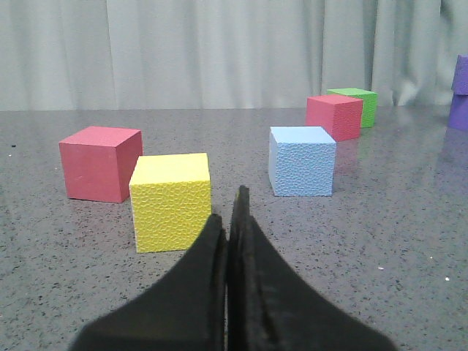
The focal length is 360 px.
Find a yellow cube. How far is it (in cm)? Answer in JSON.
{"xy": [172, 201], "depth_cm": 27.1}
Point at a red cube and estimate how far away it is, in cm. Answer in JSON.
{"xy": [99, 161], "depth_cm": 35.0}
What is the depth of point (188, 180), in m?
0.268
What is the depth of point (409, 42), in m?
0.756
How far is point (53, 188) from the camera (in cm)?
40.0
